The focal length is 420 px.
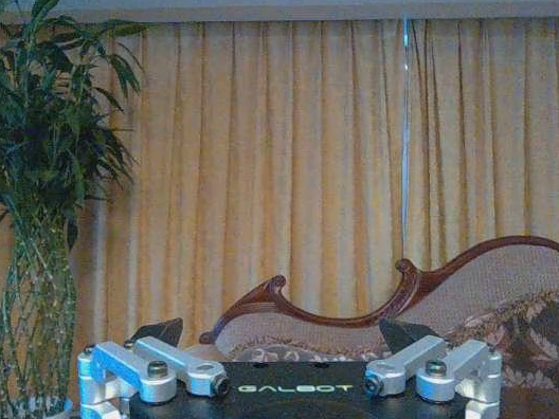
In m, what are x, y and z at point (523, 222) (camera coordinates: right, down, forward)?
(1.383, 0.077, 2.399)

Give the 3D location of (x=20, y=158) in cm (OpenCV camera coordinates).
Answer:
(-102.8, -20.5, 160.5)

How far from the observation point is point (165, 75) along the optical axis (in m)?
2.446

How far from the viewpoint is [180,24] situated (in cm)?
247.9

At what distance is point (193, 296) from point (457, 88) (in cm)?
194.4

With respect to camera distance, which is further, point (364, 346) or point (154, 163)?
point (154, 163)

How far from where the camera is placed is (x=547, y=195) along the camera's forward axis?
239.5cm

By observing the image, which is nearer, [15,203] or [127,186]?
[15,203]

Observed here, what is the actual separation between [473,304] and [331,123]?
1.240m

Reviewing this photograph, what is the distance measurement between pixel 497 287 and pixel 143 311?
5.905 ft

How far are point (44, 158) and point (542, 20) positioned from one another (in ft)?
9.052

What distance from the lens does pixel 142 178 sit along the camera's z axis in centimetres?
238.9

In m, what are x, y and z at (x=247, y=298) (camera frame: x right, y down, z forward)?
(-0.142, 0.394, 1.809)

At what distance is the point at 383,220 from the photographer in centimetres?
235.1

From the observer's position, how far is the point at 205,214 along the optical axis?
2375 mm

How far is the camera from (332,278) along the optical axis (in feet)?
7.734

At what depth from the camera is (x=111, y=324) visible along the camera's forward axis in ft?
7.584

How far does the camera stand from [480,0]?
223.5cm

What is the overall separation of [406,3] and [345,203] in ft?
3.621

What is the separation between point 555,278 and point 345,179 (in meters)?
1.105

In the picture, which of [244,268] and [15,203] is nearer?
[15,203]
